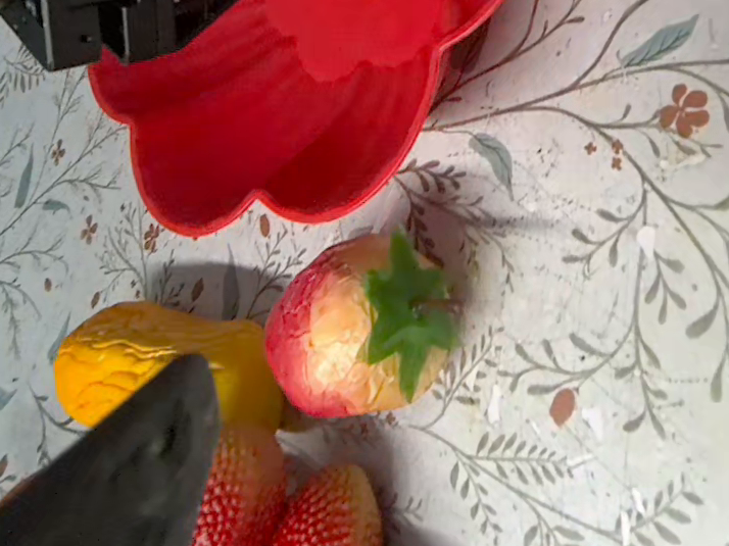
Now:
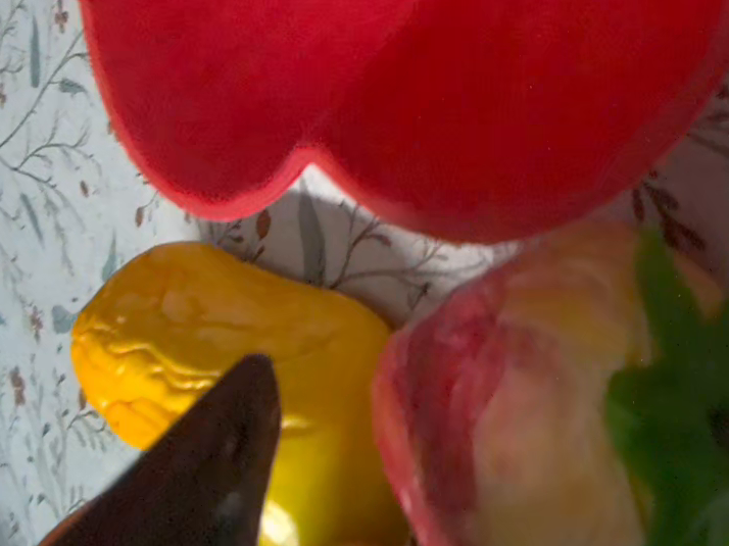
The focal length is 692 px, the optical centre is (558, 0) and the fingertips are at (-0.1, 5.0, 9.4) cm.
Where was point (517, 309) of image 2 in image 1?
[338, 256]
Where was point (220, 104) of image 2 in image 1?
[203, 181]
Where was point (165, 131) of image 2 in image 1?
[170, 195]
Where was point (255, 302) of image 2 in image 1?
[191, 325]
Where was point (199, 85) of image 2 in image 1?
[192, 174]
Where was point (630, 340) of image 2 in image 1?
[381, 267]
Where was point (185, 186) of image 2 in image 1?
[181, 221]
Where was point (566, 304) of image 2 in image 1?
[358, 252]
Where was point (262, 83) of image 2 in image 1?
[230, 168]
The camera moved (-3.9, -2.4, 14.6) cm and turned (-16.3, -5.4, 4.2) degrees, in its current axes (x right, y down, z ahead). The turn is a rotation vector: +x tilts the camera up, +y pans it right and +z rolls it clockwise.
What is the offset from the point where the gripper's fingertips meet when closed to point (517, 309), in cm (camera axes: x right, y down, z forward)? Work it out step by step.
In image 1: (338, 256)
Lens distortion: small, but non-square pixels can throw off triangulation
Depth ≈ 9.1 cm
Right of the camera ≈ -0.5 cm
Down from the camera ≈ 3.8 cm
From the fingertips = (right, down, depth) − fingertips = (-0.5, 3.8, 9.1) − (-0.1, 5.0, 9.4) = (-0.4, -1.2, -0.3) cm
If I closed now, would that point be between the fingertips? maybe
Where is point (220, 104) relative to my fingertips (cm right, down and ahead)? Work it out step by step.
In image 1: (203, 181)
Lens distortion: small, but non-square pixels can throw off triangulation
Depth ≈ 14.2 cm
Right of the camera = (x − centre x) × depth / focal length = (220 − 558) × 14.2 / 692 = -6.9 cm
Down from the camera = (y − centre y) × depth / focal length = (104 − 0) × 14.2 / 692 = 2.1 cm
From the fingertips = (right, down, depth) − fingertips = (-6.9, 2.1, 14.2) − (-0.1, 5.0, 9.4) = (-6.8, -2.9, 4.8) cm
If I closed now, would that point be between the fingertips? no
